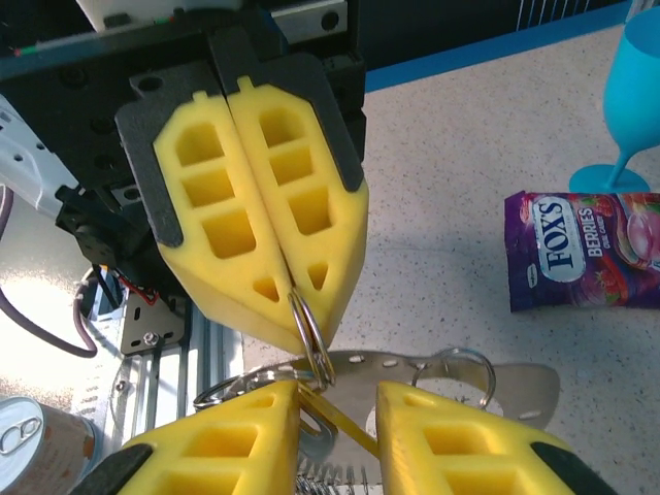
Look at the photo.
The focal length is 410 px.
How far past the fingertips, in the pointing direction, is the blue cup at pixel 631,102? Use a full sentence. Answer: The forward offset of the blue cup at pixel 631,102 from the gripper's fingertips along the gripper's pointing direction is 10.5 in.
Is the purple candy packet at pixel 581,250 within a radius of 8.3 in around the gripper fingertips? Return a boolean. Answer: false
The blue cup at pixel 631,102 is the target. How far do I shift sideways and vertically to align? Use a full sentence. Answer: The in-plane displacement between the gripper axis and the blue cup at pixel 631,102 amounts to 9.2 in right and 1.5 in up.
